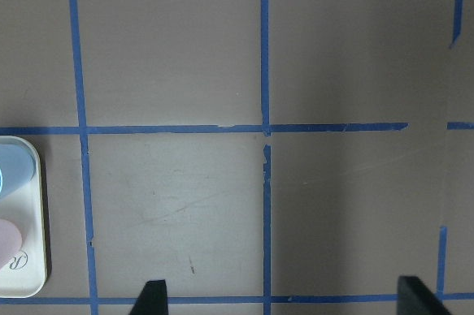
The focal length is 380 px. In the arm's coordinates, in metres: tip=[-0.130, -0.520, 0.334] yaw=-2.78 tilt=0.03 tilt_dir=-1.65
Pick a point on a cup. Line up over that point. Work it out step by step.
Cup: pixel (10, 163)
Going straight down, the gripper lands at: (259, 170)
Offset right in the picture ≈ -0.296 m
Offset up in the picture ≈ 0.023 m
Picture right, in the arm's axes = (cos(yaw), sin(yaw)) = (cos(-2.78), sin(-2.78)) = (-0.935, -0.354)
Picture up, in the arm's axes = (-sin(yaw), cos(yaw)) = (0.354, -0.935)
Move = offset right × picture right + offset up × picture up = -0.296 × (-0.935, -0.354) + 0.023 × (0.354, -0.935) = (0.285, 0.083) m
Goal = tip + move = (-0.130, -0.520) + (0.285, 0.083) = (0.155, -0.437) m
Length of the move = √(0.285² + 0.083²) = 0.297 m
Lined up before moving (within 0.02 m)? 0.297 ≥ 0.02, so no
